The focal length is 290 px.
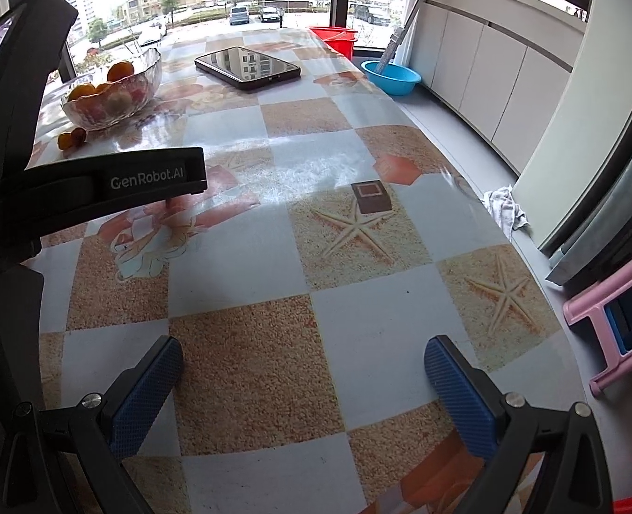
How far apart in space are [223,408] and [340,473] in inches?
2.07

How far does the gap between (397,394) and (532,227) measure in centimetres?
121.1

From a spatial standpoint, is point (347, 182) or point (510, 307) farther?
point (347, 182)

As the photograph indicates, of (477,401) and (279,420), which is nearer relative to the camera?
(477,401)

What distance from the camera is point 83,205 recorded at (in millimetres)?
63

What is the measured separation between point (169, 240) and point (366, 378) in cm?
12.1

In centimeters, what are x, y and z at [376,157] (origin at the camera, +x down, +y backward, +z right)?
(-6.9, -19.0, 4.2)

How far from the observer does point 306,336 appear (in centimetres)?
11.9

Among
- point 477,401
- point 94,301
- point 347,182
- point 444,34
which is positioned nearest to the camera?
point 477,401

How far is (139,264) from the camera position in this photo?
0.437ft

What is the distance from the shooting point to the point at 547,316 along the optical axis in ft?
0.398

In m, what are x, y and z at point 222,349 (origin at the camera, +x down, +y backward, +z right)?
(0.039, -0.113, -0.039)

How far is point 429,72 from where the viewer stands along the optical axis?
140.9 cm

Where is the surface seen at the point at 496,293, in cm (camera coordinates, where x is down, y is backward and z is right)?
(1.9, -13.0, 9.5)

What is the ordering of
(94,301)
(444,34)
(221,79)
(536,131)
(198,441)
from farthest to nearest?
(444,34) → (536,131) → (221,79) → (94,301) → (198,441)

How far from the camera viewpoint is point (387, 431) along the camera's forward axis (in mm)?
96

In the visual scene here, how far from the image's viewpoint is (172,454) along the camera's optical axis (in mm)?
85

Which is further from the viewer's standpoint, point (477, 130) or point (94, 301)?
point (477, 130)

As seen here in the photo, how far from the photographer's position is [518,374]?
4.13 inches

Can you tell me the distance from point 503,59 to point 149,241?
148.9 cm

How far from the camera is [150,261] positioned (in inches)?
5.31

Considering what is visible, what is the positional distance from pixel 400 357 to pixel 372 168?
0.400 feet
